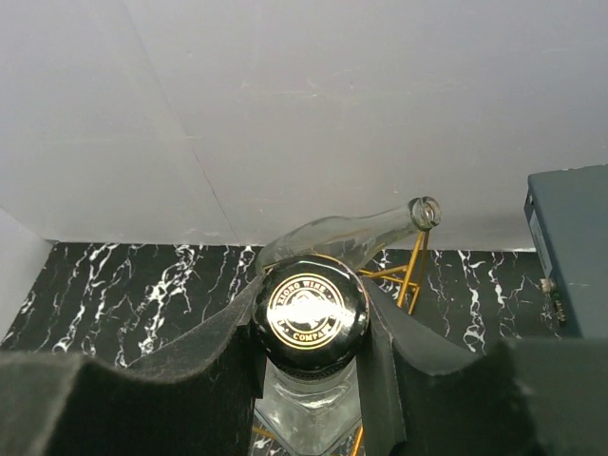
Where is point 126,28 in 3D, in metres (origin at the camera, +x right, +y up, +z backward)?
(-0.172, 0.195, -0.406)

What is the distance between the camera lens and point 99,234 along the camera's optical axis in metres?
0.737

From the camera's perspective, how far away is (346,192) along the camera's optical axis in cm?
55.0

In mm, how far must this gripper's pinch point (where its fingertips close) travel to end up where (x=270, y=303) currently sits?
31

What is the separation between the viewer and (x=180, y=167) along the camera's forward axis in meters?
0.559

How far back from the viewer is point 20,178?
2.089ft

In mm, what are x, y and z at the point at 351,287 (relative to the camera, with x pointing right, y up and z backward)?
(14, -17, -119)

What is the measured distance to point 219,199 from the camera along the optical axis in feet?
1.977

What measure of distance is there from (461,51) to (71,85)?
1.378 ft

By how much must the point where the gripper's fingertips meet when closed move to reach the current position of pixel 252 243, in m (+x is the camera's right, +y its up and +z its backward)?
(-0.082, -0.007, -0.534)

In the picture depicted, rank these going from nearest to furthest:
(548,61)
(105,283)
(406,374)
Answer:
(406,374) → (548,61) → (105,283)

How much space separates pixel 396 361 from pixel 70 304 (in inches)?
28.85

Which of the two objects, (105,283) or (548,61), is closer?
(548,61)

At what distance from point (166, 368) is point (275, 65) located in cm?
39.2

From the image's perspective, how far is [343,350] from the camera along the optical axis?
11.1 cm

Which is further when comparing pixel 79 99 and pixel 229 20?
pixel 79 99

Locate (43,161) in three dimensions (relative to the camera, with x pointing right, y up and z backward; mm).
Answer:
(-370, 95, -594)

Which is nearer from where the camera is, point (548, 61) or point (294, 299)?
point (294, 299)

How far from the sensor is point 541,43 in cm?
35.7

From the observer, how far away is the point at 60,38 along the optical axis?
1.402ft

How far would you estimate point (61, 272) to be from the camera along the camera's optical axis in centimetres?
72.7

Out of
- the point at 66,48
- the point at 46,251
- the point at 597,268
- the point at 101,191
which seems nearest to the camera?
the point at 597,268

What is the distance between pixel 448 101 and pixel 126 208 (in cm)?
50.0

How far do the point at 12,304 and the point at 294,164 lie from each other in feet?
1.816

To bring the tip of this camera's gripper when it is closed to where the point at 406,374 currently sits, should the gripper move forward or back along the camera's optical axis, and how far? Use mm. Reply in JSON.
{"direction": "back", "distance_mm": 81}

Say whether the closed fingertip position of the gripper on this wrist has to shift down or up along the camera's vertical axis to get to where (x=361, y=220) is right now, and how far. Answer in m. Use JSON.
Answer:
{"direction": "up", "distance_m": 0.027}

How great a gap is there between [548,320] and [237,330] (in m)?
0.552
